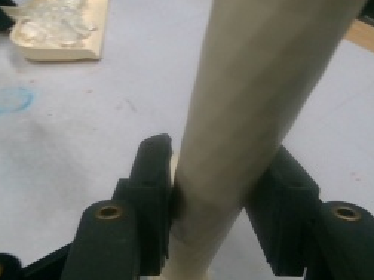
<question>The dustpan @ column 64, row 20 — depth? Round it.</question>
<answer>Approximately 16 in.</answer>
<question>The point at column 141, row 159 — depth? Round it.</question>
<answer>Approximately 4 in.</answer>
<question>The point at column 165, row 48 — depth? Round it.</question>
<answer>Approximately 16 in.</answer>
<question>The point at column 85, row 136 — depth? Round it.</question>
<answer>Approximately 12 in.</answer>
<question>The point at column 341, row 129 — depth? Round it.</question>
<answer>Approximately 12 in.</answer>
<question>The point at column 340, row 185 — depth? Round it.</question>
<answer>Approximately 11 in.</answer>
